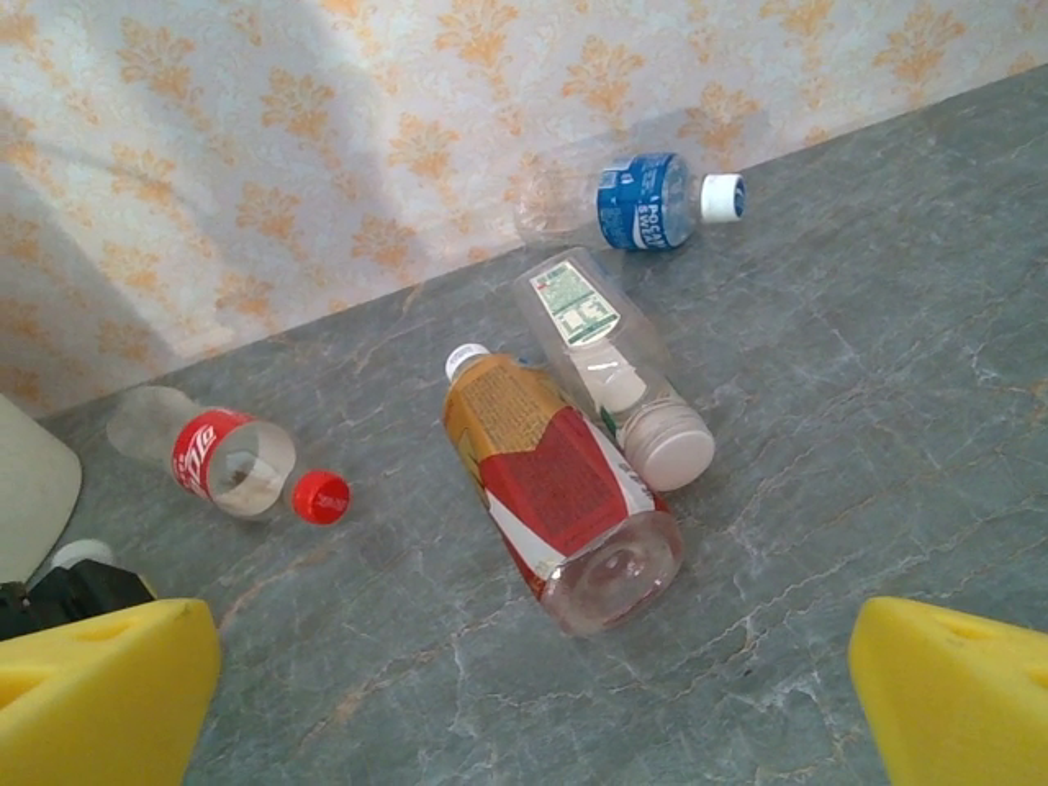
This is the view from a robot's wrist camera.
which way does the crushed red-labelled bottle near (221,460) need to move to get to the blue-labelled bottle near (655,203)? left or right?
Right.
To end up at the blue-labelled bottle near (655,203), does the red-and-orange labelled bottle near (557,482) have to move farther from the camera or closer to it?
Farther.
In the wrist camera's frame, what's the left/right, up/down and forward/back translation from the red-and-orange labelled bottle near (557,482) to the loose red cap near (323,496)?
Left: 13 cm, down: 2 cm, forward: 9 cm.
